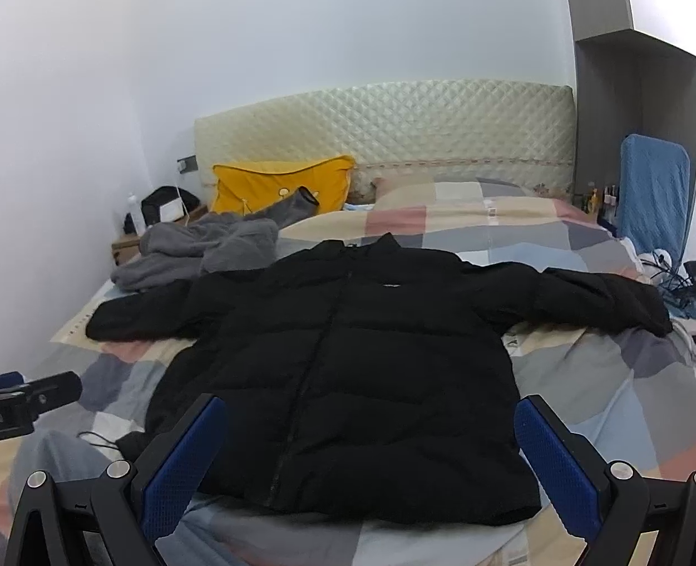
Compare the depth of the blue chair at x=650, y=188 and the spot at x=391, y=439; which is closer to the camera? spot at x=391, y=439
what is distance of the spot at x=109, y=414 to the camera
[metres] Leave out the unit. 0.472
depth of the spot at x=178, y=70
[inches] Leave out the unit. 53.8
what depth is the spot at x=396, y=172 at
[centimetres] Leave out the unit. 133.8
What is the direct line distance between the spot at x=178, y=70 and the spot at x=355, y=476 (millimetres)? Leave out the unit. 1903
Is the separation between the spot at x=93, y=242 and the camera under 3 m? Yes.
